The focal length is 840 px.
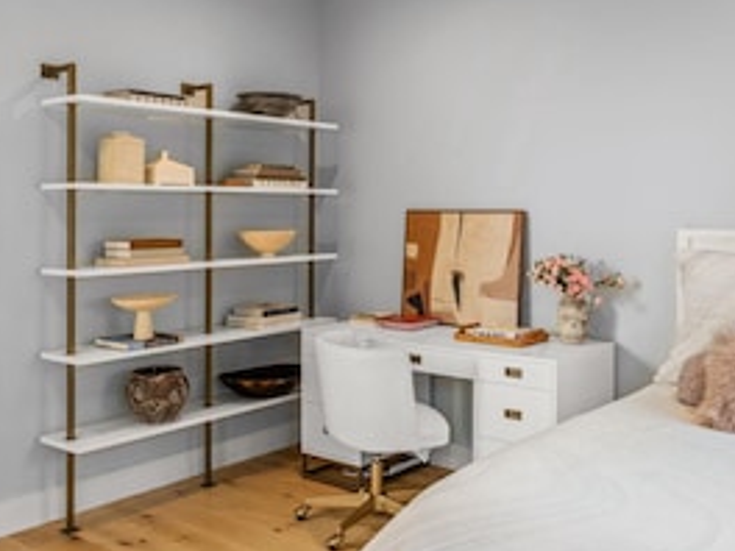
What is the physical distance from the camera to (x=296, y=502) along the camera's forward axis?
3943 millimetres

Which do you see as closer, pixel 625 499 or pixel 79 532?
pixel 625 499

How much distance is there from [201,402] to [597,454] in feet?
8.79

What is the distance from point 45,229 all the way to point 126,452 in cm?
111

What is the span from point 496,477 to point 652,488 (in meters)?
0.34

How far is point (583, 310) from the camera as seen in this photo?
3.66m

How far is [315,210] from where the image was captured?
16.0ft

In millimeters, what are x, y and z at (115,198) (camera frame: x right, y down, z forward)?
(-1144, -362, 3965)

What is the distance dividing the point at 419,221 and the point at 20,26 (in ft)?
6.73

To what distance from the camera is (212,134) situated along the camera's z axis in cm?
415

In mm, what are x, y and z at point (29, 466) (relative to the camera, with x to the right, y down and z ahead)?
(-1409, 794, 3743)

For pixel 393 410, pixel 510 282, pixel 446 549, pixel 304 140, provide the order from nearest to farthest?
pixel 446 549
pixel 393 410
pixel 510 282
pixel 304 140

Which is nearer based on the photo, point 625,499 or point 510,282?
point 625,499

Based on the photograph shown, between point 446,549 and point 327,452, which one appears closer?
point 446,549

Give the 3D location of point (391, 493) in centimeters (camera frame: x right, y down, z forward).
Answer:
(13, 100, 394)

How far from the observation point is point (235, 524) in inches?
145

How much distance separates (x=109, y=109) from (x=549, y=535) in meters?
3.02

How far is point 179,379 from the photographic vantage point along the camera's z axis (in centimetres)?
392

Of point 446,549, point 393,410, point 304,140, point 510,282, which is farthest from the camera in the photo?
point 304,140

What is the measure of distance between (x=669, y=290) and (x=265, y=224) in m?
2.17

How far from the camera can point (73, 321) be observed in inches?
144

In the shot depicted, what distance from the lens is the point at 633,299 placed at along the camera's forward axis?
3643mm

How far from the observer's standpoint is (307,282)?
4835mm
